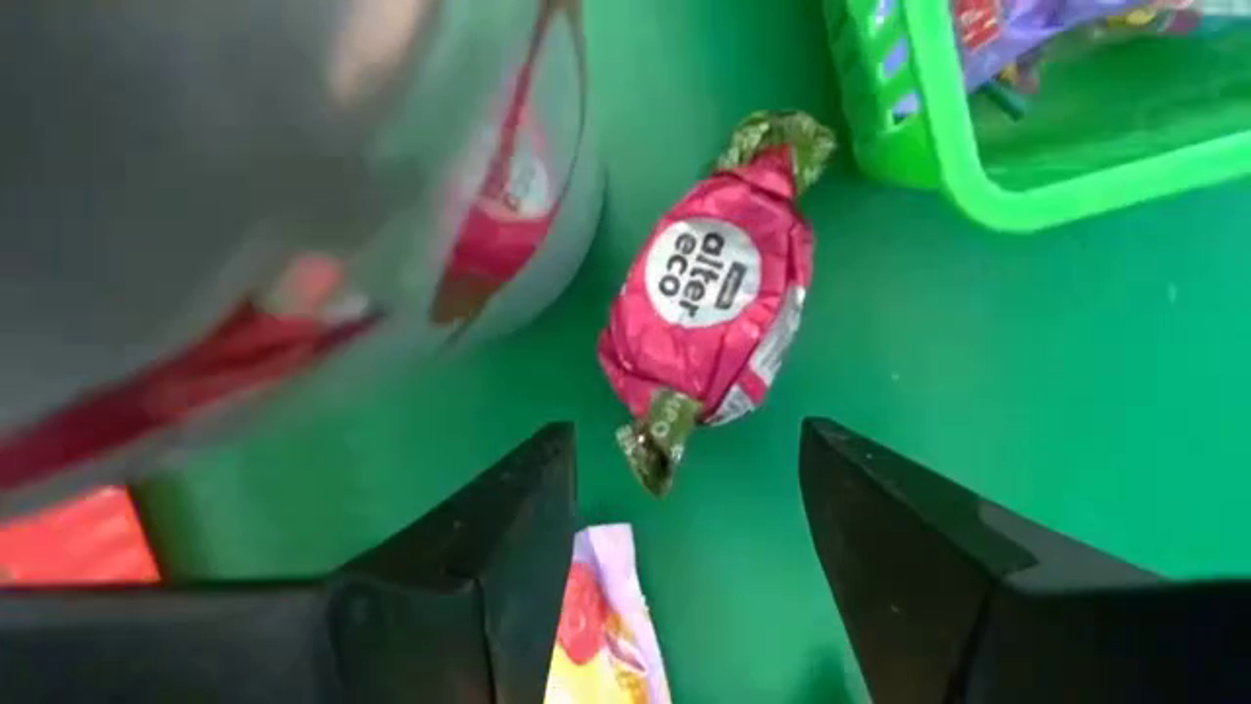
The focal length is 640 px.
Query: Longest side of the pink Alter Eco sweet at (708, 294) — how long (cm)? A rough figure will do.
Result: 7 cm
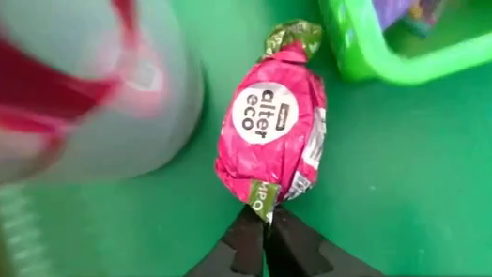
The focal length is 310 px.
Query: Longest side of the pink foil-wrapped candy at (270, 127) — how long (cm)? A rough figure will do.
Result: 7 cm
